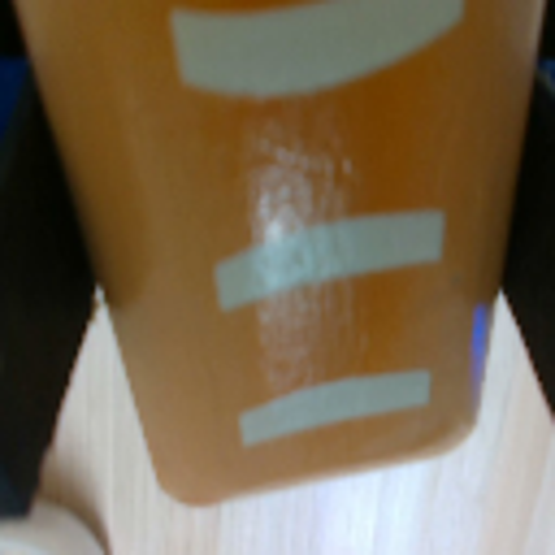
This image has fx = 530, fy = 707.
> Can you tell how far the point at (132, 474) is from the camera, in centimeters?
33.8
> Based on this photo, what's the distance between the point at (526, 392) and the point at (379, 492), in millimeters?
100
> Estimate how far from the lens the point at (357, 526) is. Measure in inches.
13.8
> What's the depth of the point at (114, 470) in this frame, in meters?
0.337
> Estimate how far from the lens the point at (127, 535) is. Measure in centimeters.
35.2
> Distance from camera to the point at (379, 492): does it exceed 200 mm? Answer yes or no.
Yes
